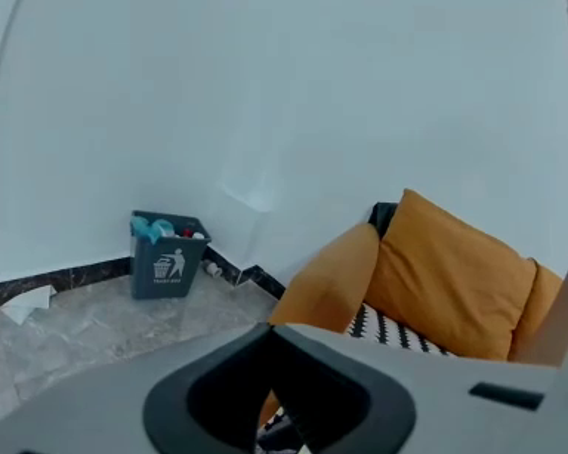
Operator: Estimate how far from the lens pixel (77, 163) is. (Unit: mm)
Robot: 457 mm
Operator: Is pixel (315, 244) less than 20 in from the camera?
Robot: No
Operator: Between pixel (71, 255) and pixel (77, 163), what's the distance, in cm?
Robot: 32.4 cm
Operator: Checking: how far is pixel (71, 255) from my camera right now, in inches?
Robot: 22.2 in
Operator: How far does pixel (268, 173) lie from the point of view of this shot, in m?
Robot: 0.967 m
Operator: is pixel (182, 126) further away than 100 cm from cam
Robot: No
